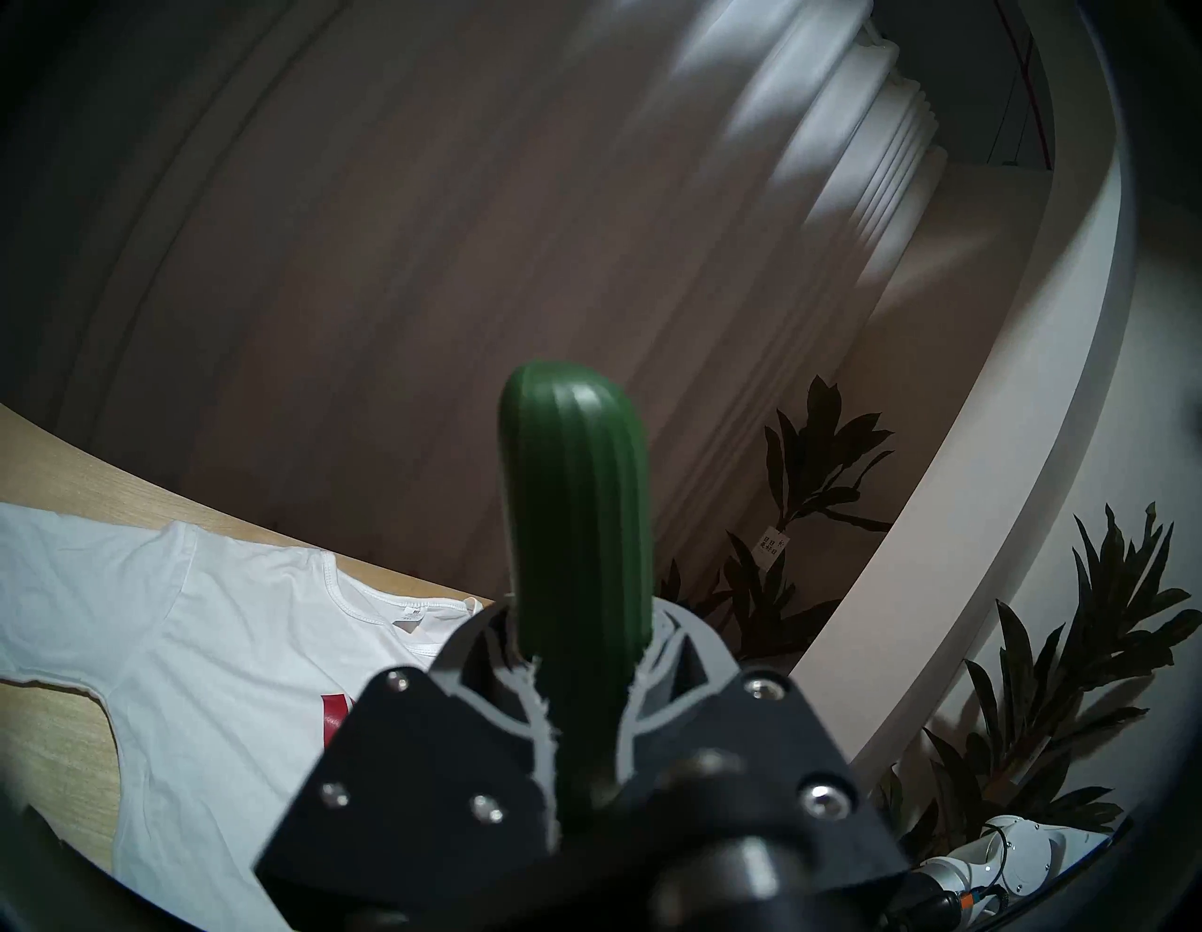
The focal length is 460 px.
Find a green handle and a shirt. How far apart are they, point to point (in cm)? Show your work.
Green handle: pixel (574, 445), depth ≈ 8.3 cm
Shirt: pixel (223, 652), depth ≈ 27.3 cm
Offset in the image plane ≈ 28.2 cm
Depth offset = 27.3 − 8.3 = 19.0 cm
Total distance = √(offset in the image plane² + depth offset²) = √(28.2² + 19.0²) = 34.0 cm
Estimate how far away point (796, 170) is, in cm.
130.9
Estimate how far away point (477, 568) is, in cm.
128.4
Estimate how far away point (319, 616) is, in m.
0.37
